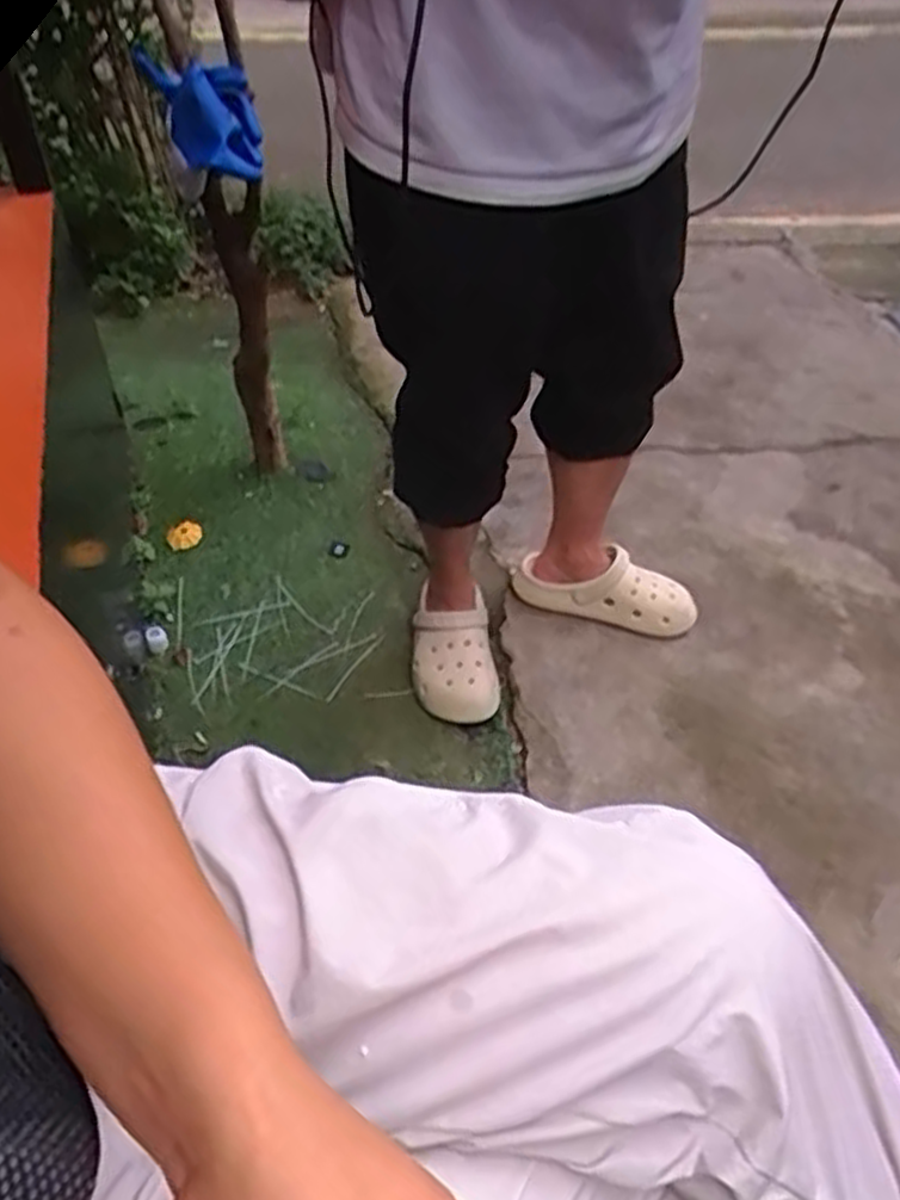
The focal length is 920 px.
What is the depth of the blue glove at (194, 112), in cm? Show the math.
Edge pixels: (134, 46), (259, 181)
True size ≈ 22.3 cm
Apparent size = √((259 - 134)² + (181 - 46)²) = 184 px
Distance = focal length · true size / apparent size = 920 · 22.3 / 184 = 111.5 cm
